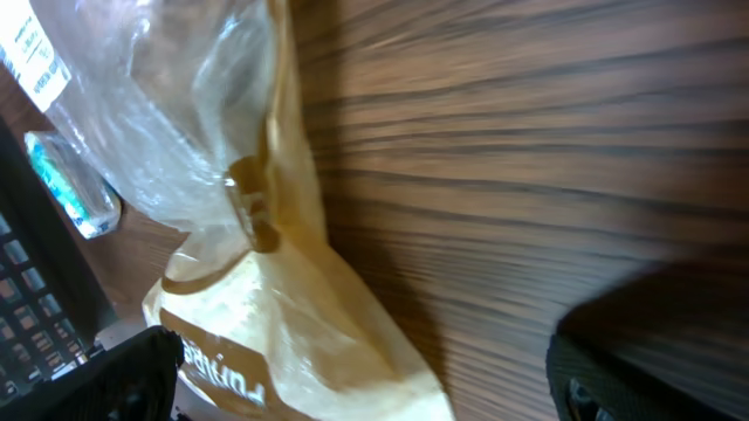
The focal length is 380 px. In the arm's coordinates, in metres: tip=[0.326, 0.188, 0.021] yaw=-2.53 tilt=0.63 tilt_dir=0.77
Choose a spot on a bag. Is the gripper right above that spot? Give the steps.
Bag: at (172, 107)
Where the gripper would land: (431, 281)
Error right in the picture ≈ -0.057 m
Error up in the picture ≈ 0.052 m
Picture right, in the arm's axes = (cos(yaw), sin(yaw)) = (cos(-2.53), sin(-2.53)) = (-0.819, -0.574)
Picture up, in the arm's axes = (-sin(yaw), cos(yaw)) = (0.574, -0.819)
Move = error right × picture right + error up × picture up = -0.057 × (-0.819, -0.574) + 0.052 × (0.574, -0.819) = (0.077, -0.010) m
New position = tip + move = (0.326, 0.188) + (0.077, -0.010) = (0.403, 0.178) m
Distance to move = √(0.077² + (-0.010)²) = 0.078 m
Lined up (within 0.02 m)? 0.078 ≥ 0.02, so no
